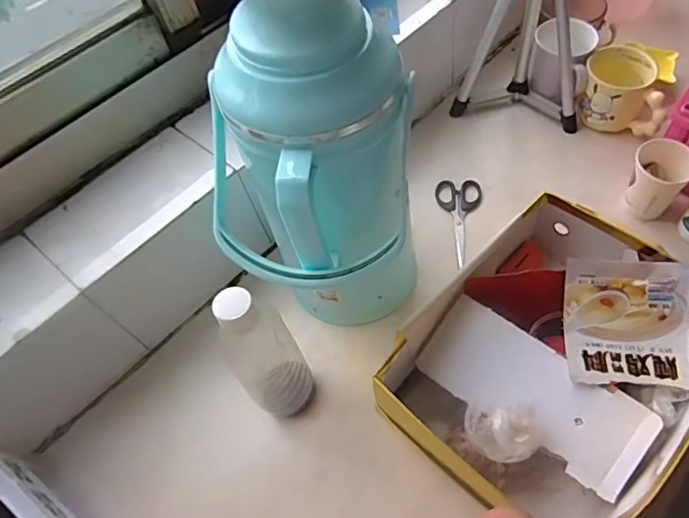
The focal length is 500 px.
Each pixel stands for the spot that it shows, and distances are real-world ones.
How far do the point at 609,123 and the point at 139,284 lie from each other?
670mm

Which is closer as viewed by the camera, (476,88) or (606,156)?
(606,156)

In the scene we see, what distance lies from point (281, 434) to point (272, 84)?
35.2 centimetres

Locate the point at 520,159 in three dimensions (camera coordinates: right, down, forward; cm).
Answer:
(26.6, -14.7, 74.5)

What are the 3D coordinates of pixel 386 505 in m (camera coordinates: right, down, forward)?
(0.044, 0.254, 0.495)

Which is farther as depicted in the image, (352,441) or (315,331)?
(315,331)

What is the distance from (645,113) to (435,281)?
39.6cm

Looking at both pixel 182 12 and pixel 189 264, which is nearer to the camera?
pixel 182 12

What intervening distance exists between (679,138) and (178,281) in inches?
25.86

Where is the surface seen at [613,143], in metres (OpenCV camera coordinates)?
(0.396, -0.168, 0.714)

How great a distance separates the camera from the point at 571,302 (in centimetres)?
49.6

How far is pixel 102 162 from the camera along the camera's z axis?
63.2 centimetres

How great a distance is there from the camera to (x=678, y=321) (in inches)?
18.28

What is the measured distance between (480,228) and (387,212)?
0.230 meters

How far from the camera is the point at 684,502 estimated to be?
1.019 metres

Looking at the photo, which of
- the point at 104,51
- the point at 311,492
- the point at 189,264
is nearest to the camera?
the point at 311,492

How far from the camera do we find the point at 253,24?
1.199ft

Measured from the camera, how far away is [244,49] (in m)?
0.377

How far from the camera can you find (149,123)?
0.644 metres

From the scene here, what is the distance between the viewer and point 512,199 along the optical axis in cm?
70.1

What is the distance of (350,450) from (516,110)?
0.575 meters

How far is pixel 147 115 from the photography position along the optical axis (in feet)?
2.101

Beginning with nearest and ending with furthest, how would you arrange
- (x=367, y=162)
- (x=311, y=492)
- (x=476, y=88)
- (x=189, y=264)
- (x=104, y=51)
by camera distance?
(x=367, y=162), (x=311, y=492), (x=104, y=51), (x=189, y=264), (x=476, y=88)
